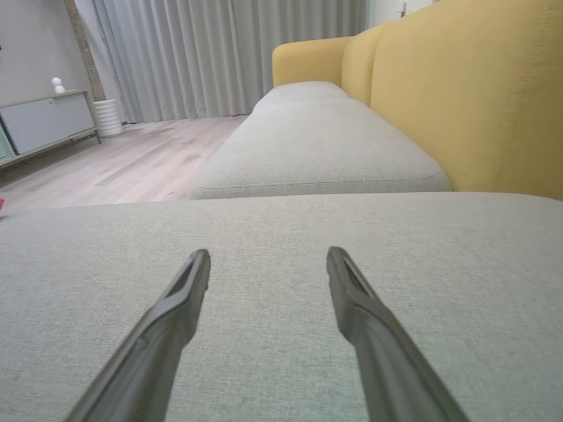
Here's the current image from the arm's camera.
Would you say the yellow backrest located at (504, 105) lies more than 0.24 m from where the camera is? Yes
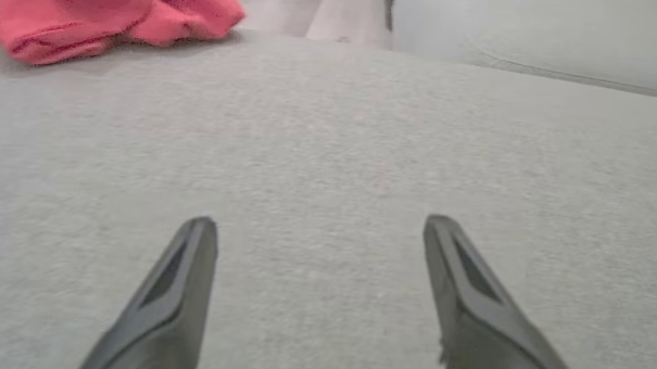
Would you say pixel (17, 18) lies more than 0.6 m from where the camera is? No
